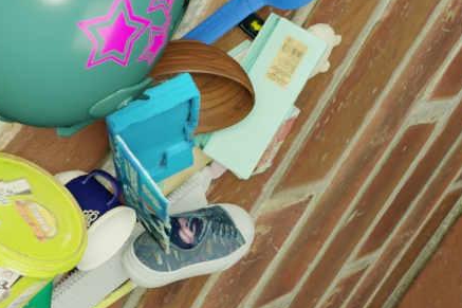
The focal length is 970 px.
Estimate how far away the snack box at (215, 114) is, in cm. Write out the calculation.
Opposite edges: (173, 40), (188, 178)
Actual span ≈ 17.3 cm
Span in the image = √((188 - 173)² + (178 - 40)²) = 139 px
Distance from the camera = focal length × actual span / span in the image = 970 × 17.3 / 139 = 120.7 cm
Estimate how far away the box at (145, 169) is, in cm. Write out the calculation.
Opposite edges: (177, 75), (163, 247)
Actual span ≈ 17.8 cm
Span in the image = √((177 - 163)² + (247 - 75)²) = 173 px
Distance from the camera = focal length × actual span / span in the image = 970 × 17.8 / 173 = 99.8 cm
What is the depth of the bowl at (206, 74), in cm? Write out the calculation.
Opposite edges: (169, 42), (239, 122)
Actual span ≈ 11.5 cm
Span in the image = √((239 - 169)² + (122 - 42)²) = 106 px
Distance from the camera = focal length × actual span / span in the image = 970 × 11.5 / 106 = 105.2 cm
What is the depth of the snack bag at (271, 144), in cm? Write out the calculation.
Opposite edges: (299, 112), (237, 177)
Actual span ≈ 13.1 cm
Span in the image = √((299 - 237)² + (177 - 112)²) = 90 px
Distance from the camera = focal length × actual span / span in the image = 970 × 13.1 / 90 = 141.2 cm
